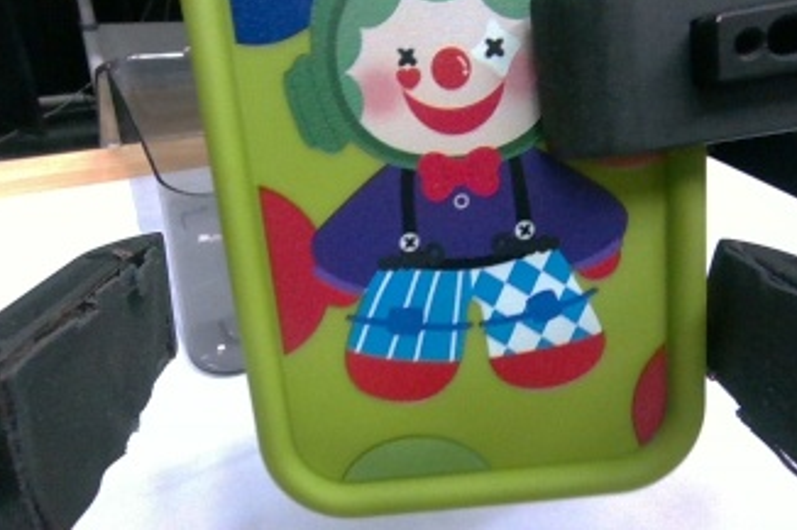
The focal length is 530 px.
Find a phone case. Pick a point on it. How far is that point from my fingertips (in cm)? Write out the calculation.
Where the fingertips would meet: pixel (429, 272), depth ~ 11.4 cm
Phone case: pixel (468, 274), depth ~ 7.7 cm
Forward = object depth - fingertip depth = 7.7 - 11.4 = -3.7 cm
Right of the fingertips ~ 0.3 cm
Down from the fingertips ~ -0.2 cm
Straight-line distance = sqrt(forward**2 + right**2 + down**2) = sqrt((-3.7)**2 + 0.3**2 + (-0.2)**2) = 3.7 cm
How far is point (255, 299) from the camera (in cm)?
7.4
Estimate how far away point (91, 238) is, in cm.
31.8
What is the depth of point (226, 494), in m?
0.201
